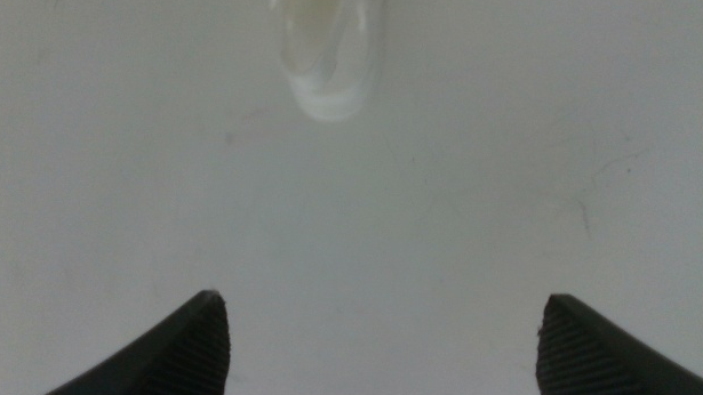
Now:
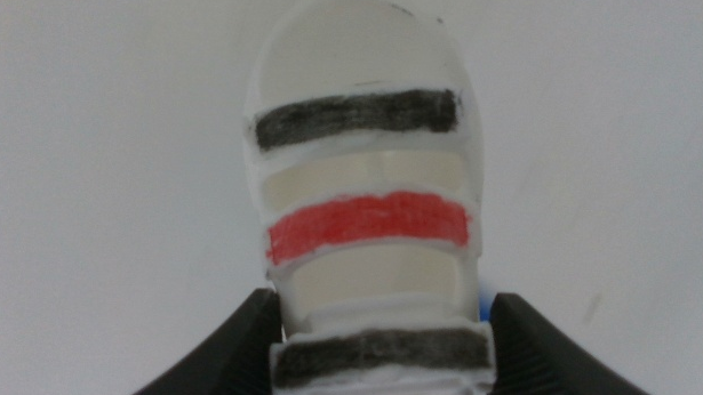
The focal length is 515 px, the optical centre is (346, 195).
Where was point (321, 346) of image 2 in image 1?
moved
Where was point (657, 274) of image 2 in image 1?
out of view
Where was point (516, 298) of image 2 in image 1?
on the gripper
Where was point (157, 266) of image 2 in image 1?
out of view
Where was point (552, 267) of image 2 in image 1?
out of view
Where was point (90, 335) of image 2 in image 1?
out of view
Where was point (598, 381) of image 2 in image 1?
on the gripper
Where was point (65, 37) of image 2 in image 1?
out of view
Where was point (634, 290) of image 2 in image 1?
out of view
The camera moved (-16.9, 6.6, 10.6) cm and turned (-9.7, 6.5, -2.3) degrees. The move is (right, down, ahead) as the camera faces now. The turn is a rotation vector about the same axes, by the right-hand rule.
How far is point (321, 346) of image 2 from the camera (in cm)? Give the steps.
Match in image 1: it moved, so can't triangulate
Depth ≈ 9.0 cm
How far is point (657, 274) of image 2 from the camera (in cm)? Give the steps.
Match in image 1: out of view, so can't triangulate
Depth ≈ 18.7 cm
